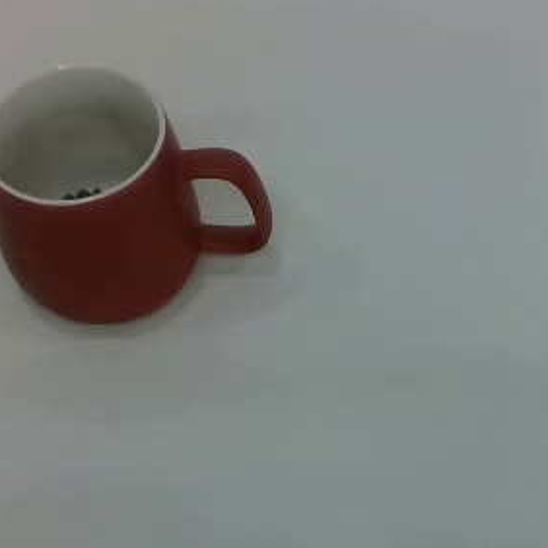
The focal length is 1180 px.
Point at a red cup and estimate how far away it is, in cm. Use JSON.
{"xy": [86, 168], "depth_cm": 59.6}
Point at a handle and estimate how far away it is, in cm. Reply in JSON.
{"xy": [206, 162], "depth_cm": 53.2}
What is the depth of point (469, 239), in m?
0.586
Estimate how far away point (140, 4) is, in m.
0.671
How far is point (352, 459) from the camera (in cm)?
52.8
